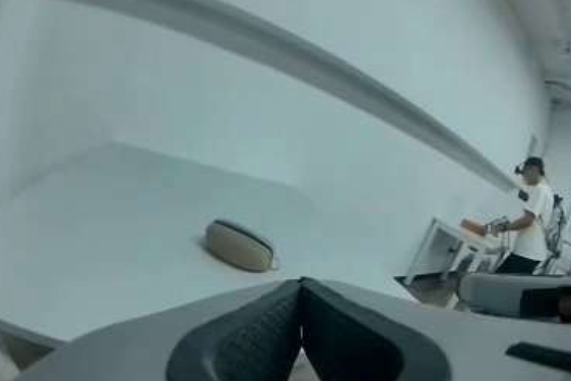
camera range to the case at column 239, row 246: 18.8 inches.
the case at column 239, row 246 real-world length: 7.1 inches.
